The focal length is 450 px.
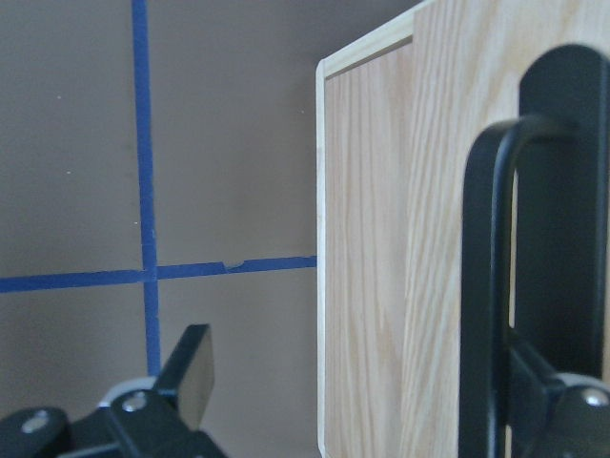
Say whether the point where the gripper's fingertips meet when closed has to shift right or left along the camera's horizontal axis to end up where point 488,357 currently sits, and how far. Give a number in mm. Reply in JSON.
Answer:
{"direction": "right", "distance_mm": 39}

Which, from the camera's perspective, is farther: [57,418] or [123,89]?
[123,89]

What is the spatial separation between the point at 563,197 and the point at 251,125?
0.25m

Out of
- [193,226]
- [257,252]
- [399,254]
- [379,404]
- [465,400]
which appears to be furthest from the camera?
[257,252]

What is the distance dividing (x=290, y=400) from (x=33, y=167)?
26.5cm

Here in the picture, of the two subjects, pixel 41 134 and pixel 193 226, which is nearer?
pixel 41 134

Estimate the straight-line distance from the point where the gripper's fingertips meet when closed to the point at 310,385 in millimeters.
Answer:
251

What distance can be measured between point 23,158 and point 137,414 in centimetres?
25.9

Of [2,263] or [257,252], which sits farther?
[257,252]

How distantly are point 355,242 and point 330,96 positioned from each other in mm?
113

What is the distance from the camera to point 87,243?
0.31m

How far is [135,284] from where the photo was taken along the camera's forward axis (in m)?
0.32

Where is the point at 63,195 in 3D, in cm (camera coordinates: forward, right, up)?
(29.9, -16.8, 2.2)

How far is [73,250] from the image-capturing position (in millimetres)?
306

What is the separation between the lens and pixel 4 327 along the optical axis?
29.6 cm

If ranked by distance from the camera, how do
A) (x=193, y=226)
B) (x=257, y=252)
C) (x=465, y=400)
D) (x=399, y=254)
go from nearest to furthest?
(x=465, y=400) → (x=399, y=254) → (x=193, y=226) → (x=257, y=252)

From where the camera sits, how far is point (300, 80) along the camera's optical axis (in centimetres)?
35.3

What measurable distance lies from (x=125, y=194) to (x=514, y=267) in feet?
0.85

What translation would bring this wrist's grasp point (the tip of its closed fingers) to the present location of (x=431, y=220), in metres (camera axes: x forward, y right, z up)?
(0.071, 0.049, 0.042)

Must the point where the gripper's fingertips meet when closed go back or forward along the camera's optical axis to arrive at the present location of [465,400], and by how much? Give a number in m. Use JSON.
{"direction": "back", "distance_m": 0.024}

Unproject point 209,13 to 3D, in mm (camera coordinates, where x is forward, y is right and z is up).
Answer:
(320, -75, 154)

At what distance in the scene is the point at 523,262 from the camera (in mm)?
152

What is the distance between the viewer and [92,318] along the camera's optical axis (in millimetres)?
316

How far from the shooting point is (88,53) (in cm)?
29.4

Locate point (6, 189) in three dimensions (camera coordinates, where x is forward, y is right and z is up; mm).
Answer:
(286, -198, 24)

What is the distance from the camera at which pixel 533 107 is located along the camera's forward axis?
5.91 inches

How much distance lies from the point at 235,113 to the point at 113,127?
86 millimetres
